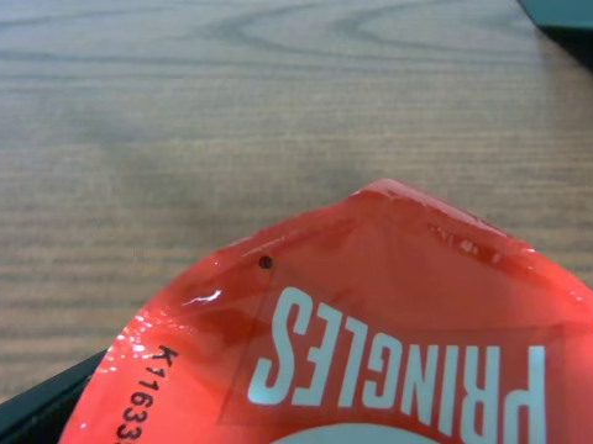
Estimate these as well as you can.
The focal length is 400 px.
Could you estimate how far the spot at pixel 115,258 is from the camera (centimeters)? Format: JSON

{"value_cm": 18.4}

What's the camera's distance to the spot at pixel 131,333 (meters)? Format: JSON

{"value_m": 0.071}

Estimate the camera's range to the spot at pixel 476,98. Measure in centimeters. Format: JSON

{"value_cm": 23.8}

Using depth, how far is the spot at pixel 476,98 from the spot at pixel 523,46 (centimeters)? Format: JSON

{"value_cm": 7.6}

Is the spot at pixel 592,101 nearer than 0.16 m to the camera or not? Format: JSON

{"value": false}

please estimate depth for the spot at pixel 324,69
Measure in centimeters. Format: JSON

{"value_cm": 26.3}

